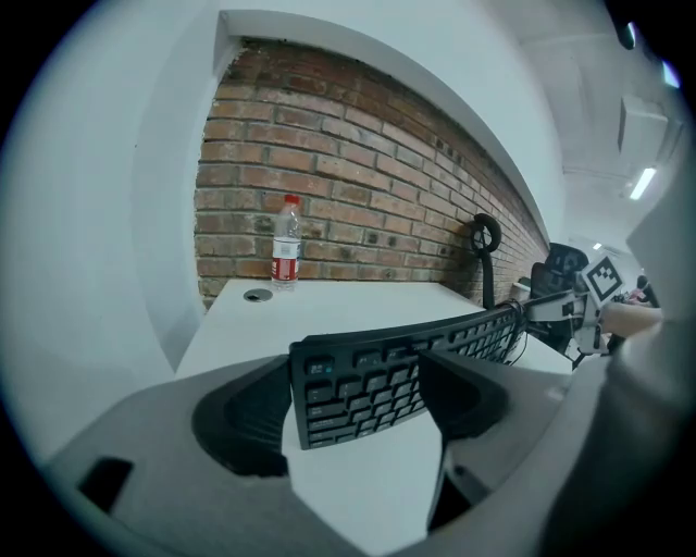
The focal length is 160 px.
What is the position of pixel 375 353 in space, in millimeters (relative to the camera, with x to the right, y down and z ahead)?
(14, 43, 88)

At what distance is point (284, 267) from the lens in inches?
13.89

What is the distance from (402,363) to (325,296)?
325 millimetres

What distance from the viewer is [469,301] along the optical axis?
21.29 inches

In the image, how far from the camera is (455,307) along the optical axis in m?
0.476

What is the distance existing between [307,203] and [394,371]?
0.424m

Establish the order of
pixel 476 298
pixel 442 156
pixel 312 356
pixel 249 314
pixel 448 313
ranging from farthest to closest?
1. pixel 476 298
2. pixel 442 156
3. pixel 448 313
4. pixel 249 314
5. pixel 312 356

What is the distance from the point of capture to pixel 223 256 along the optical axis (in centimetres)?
36.4

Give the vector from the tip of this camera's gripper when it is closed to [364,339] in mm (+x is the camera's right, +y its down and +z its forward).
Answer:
(-1, -19, -23)

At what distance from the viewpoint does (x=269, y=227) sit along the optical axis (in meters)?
0.388

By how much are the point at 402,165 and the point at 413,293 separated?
1.386ft

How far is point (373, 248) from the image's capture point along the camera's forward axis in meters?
0.527

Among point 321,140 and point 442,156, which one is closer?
point 321,140

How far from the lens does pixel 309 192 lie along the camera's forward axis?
395 mm

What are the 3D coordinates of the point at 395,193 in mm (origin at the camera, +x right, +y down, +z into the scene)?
(139, -268, 487)

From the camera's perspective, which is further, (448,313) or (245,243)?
(448,313)

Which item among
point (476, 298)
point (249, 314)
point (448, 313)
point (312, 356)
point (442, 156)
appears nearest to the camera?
point (312, 356)

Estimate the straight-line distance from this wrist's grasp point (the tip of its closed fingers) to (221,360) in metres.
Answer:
0.199

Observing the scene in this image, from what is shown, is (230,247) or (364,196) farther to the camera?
(364,196)

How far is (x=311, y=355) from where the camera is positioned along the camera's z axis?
0.254 feet

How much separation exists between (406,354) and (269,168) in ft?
1.517

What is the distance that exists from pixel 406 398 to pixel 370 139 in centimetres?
57.3

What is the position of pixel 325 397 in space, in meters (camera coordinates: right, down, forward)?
(-0.015, 0.072, 0.084)

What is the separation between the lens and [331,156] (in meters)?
0.381

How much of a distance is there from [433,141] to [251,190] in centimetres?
62.3

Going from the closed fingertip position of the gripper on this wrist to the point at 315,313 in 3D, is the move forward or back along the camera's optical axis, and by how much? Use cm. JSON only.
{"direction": "forward", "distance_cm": 21.7}

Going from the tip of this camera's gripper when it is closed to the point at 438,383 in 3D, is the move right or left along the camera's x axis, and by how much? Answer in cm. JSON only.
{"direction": "right", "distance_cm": 3.4}
